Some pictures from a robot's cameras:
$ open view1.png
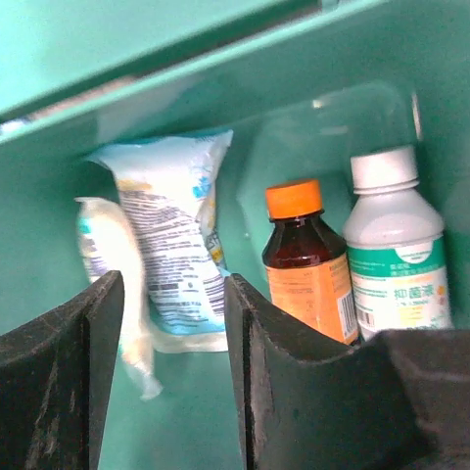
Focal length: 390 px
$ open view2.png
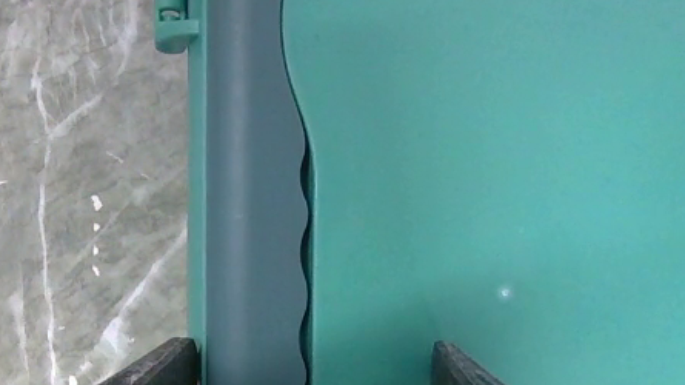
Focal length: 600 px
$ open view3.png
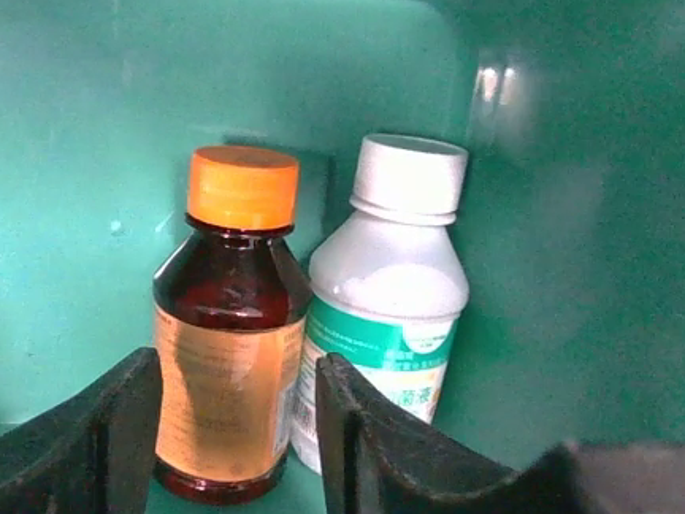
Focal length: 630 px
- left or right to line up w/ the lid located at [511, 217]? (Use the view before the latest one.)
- Right.
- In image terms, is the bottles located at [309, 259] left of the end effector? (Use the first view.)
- No.
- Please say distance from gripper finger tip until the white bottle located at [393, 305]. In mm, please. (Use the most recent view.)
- 43 mm.
